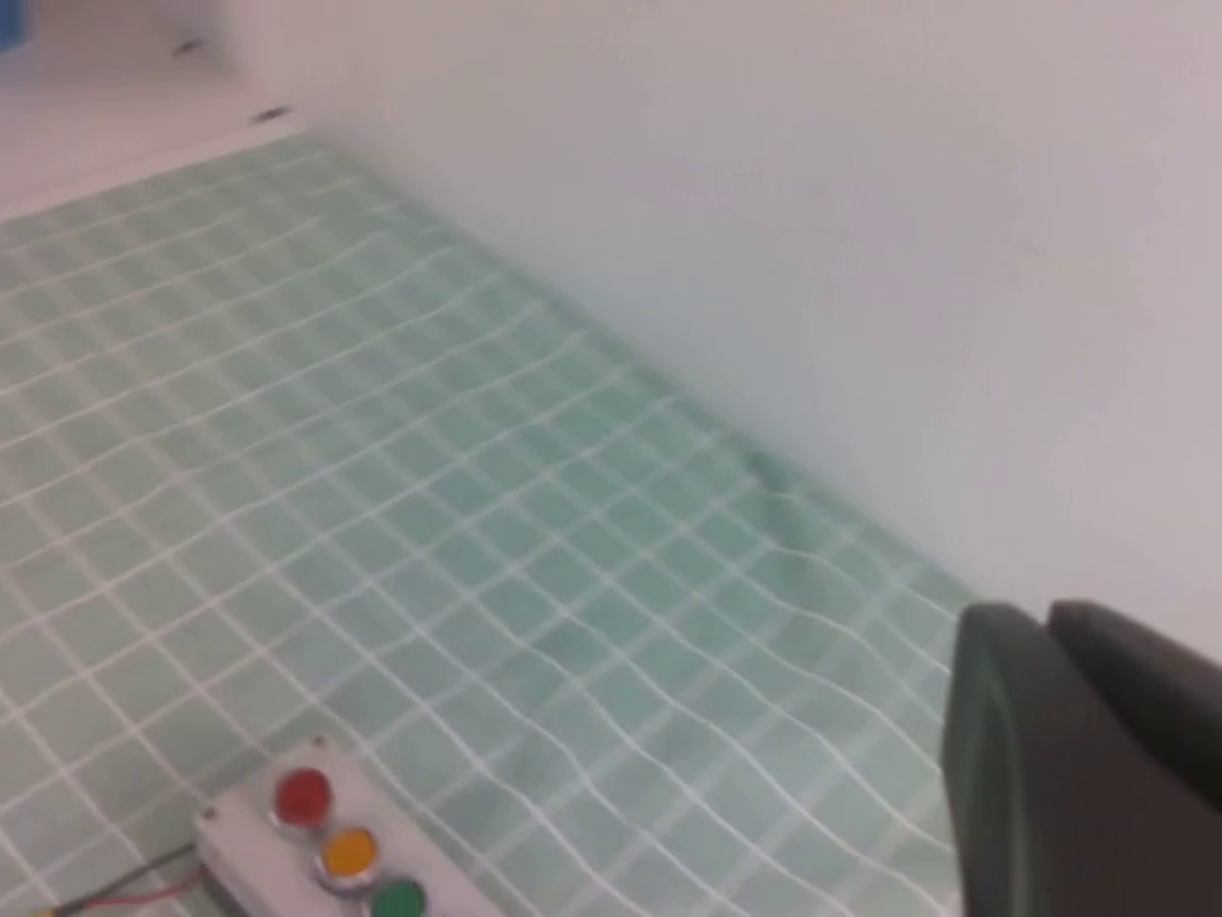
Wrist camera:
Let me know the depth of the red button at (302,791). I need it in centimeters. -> around 52.1 centimeters
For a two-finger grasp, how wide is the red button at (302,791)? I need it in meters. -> around 0.024 meters
